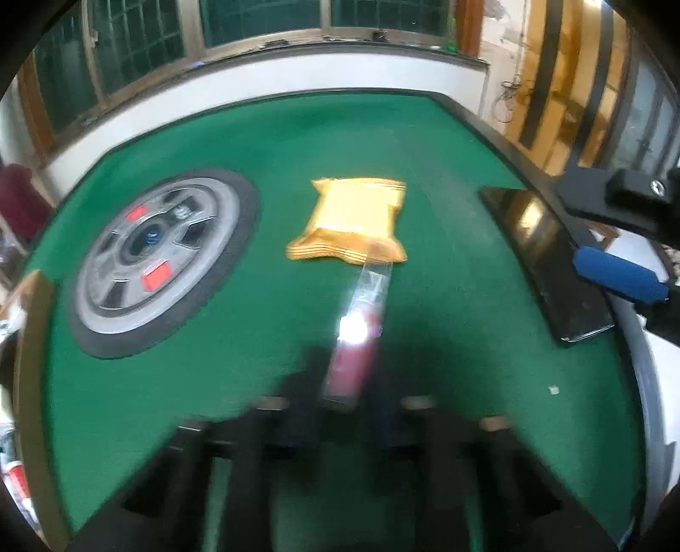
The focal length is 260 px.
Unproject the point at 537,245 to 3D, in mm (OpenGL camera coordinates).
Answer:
(149, 32, -153)

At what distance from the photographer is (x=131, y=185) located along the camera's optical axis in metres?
0.25

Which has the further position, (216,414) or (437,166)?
(437,166)

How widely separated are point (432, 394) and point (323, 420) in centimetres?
5.2

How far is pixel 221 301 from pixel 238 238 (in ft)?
0.17

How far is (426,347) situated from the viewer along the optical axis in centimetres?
12.5

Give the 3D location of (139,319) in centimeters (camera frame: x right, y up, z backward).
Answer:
(-13.5, -2.2, -13.5)

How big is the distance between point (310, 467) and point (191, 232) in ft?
0.60

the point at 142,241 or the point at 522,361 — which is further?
the point at 142,241

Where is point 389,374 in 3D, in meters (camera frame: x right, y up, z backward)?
(0.020, -0.035, -0.098)

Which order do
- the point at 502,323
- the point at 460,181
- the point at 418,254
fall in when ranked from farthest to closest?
the point at 460,181 → the point at 418,254 → the point at 502,323

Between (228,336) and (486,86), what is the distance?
1505mm

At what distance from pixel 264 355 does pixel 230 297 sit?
4.4 centimetres

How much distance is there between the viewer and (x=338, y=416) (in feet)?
0.35

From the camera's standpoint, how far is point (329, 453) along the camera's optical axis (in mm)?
97

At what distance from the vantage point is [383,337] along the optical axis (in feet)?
0.42

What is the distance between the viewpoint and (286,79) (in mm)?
830

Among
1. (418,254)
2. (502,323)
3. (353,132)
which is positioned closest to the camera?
(502,323)

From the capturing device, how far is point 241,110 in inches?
14.77

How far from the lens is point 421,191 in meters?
0.20

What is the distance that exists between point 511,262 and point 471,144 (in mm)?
209

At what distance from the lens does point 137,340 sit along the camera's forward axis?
0.414ft

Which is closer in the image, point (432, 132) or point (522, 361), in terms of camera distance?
point (522, 361)
